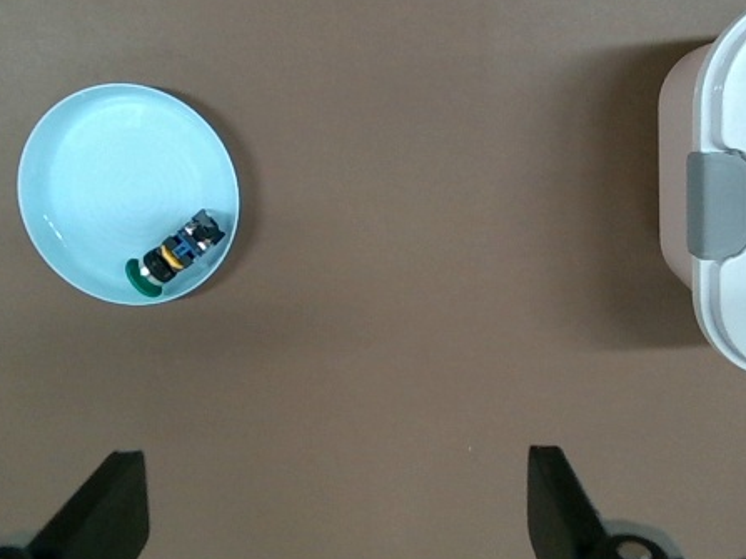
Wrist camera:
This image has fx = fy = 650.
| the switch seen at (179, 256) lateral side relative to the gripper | left |
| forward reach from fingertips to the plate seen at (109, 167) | 38.5 cm |
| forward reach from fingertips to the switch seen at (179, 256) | 35.1 cm |
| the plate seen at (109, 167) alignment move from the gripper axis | 22.0 cm left, 6.9 cm up |
